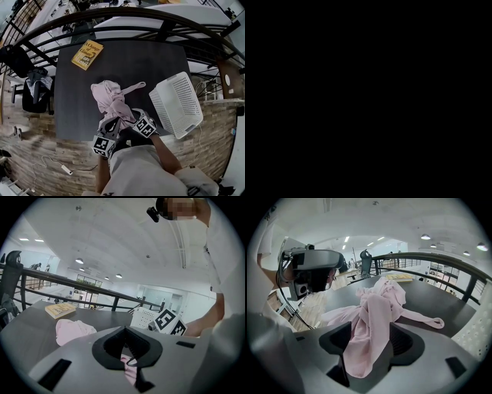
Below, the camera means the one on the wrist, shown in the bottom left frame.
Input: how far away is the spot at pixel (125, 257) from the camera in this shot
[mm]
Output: Approximately 3661 mm.
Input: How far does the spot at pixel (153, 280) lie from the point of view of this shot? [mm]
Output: Maybe 3356 mm.
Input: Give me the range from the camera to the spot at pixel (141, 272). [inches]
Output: Its depth is about 162.3 in.
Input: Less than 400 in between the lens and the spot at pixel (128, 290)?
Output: Yes.
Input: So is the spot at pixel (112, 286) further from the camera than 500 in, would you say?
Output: No.
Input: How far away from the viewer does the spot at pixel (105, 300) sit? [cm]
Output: About 801.5 cm from the camera.
